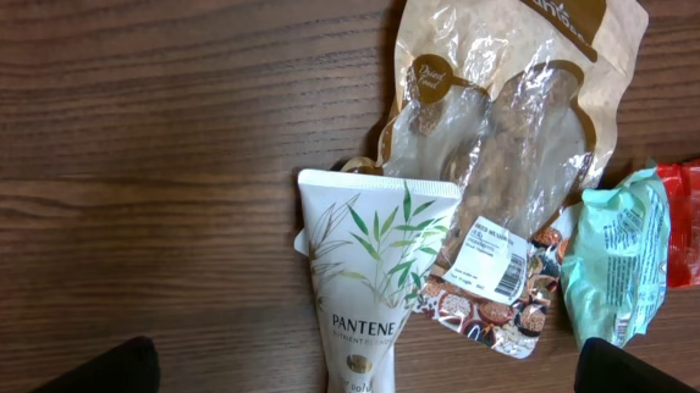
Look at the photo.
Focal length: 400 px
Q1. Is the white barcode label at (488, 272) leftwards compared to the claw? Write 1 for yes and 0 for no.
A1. 0

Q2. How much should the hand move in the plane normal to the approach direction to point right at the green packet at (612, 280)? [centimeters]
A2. Right: 15.3 cm, down: 6.6 cm.

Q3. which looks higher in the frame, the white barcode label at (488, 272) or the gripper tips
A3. The white barcode label at (488, 272).

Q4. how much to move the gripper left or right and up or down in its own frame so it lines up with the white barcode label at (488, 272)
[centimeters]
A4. Right: 7.0 cm, down: 5.0 cm.

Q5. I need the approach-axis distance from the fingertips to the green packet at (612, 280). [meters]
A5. Roughly 0.128 m.

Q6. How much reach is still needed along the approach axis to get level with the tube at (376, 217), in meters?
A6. Roughly 0.107 m.

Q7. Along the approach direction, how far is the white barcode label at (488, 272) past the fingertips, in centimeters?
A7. Roughly 11.2 cm.

